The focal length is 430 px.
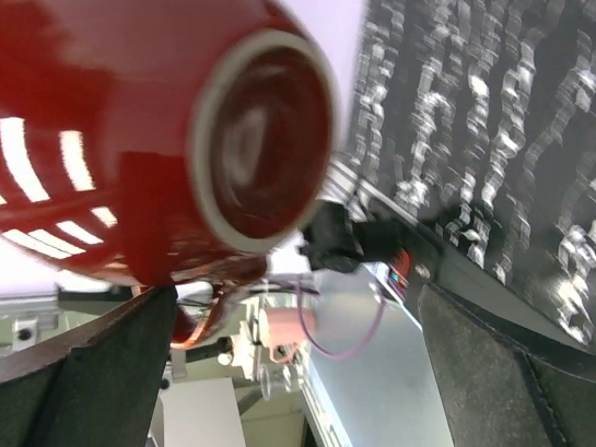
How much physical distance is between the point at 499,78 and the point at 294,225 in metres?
0.39

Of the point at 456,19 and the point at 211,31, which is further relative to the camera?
the point at 456,19

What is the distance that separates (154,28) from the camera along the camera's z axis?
0.10 meters

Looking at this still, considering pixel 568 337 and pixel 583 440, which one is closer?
pixel 583 440

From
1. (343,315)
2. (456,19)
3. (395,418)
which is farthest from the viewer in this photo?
(343,315)

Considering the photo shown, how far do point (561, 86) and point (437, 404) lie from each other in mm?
381

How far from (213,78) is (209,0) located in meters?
0.02

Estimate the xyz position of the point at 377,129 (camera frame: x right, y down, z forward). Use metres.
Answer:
(0.124, -0.146, 0.670)

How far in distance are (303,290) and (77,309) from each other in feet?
1.73

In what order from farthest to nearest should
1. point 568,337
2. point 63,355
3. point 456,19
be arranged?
1. point 456,19
2. point 568,337
3. point 63,355

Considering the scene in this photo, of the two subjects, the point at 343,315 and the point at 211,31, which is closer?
the point at 211,31

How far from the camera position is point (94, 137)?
3.67 inches

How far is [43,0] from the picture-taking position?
0.09 meters

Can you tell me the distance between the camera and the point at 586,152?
340mm

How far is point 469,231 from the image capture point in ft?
1.55

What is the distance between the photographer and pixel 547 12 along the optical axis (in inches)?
14.75

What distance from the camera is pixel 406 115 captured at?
0.59 m

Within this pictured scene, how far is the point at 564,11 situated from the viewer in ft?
1.18

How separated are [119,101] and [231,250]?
0.145 feet

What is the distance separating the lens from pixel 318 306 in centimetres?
92.5

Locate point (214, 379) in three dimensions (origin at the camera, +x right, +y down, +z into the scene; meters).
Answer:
(-0.550, 1.036, 2.804)

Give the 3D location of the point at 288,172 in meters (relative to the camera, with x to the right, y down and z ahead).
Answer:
(-0.003, -0.016, 0.133)

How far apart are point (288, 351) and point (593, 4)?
0.92 metres
